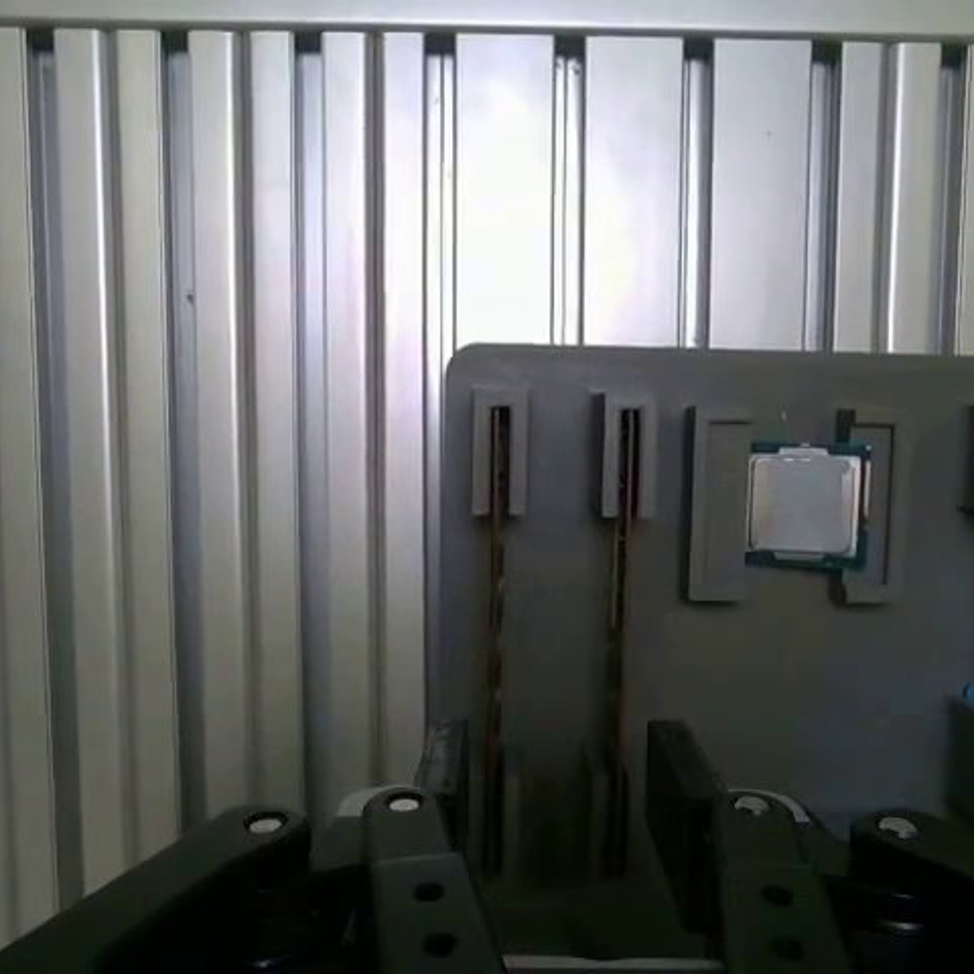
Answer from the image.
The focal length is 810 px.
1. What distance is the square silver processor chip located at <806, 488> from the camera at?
0.235 meters
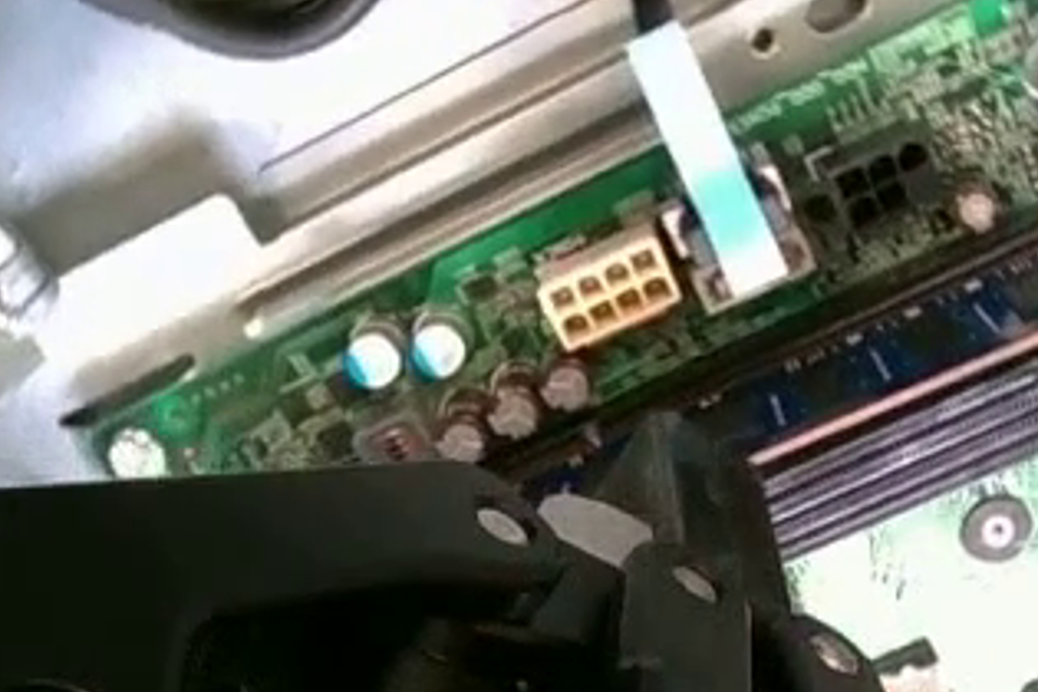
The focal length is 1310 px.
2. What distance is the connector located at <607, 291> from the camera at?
0.183 meters
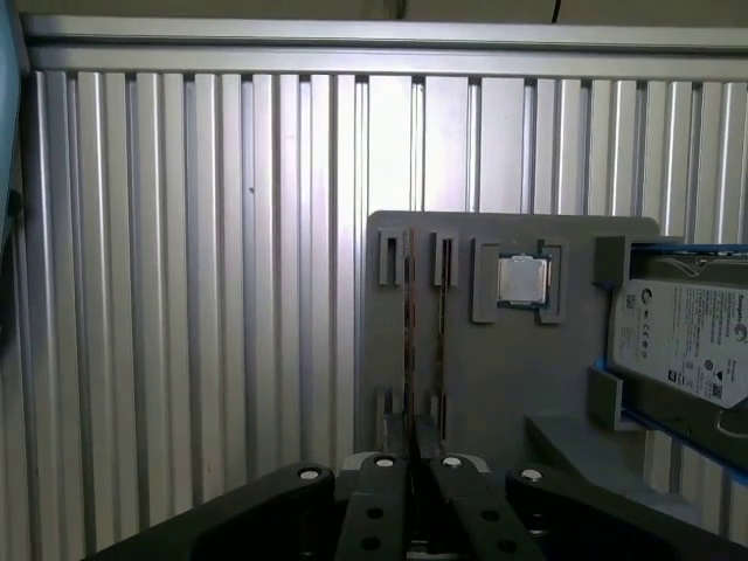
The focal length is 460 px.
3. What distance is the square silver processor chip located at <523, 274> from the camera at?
0.312 meters
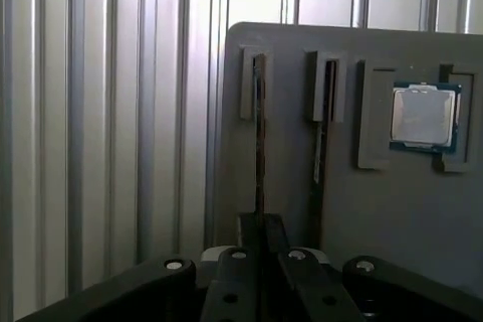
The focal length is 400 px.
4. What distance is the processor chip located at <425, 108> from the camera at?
0.208 meters
